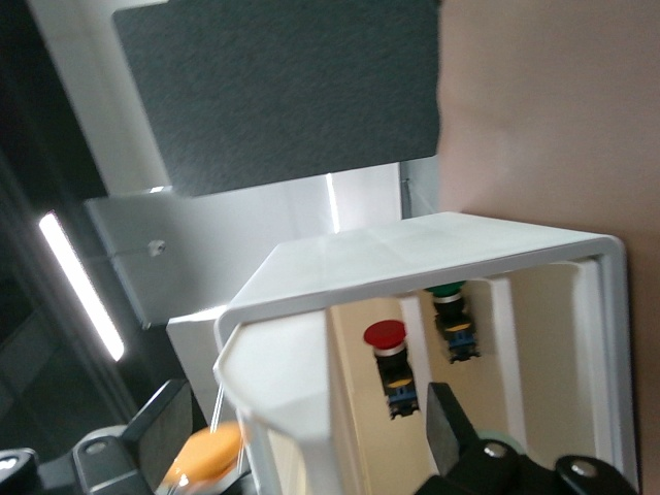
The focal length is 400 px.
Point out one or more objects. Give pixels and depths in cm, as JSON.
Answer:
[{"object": "red-capped", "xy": [385, 335], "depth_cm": 32.9}, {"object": "green-capped button", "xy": [448, 294], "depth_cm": 36.3}]

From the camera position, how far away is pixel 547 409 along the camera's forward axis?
1.254 feet

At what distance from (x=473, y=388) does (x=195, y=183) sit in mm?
2675

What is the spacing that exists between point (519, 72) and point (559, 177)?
11.7 centimetres

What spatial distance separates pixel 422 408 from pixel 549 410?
0.532 feet

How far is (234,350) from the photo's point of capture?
10.10 inches

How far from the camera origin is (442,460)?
0.415 feet

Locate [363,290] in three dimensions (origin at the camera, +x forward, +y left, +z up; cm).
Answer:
(27.5, -2.1, -2.6)

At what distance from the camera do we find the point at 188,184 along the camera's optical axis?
275.0 cm

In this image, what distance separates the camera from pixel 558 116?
1.101ft

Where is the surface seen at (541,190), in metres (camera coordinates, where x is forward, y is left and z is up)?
(0.379, -0.199, 0.059)

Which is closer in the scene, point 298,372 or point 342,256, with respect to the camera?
point 298,372

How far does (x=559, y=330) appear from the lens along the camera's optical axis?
1.092ft

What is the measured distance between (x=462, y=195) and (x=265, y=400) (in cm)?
47.8

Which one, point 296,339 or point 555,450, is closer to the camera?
point 296,339

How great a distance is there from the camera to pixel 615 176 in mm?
282

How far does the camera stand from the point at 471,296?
363mm
